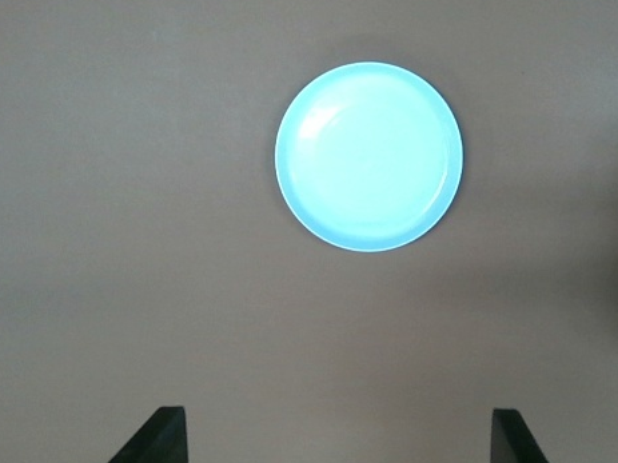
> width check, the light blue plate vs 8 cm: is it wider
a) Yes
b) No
a
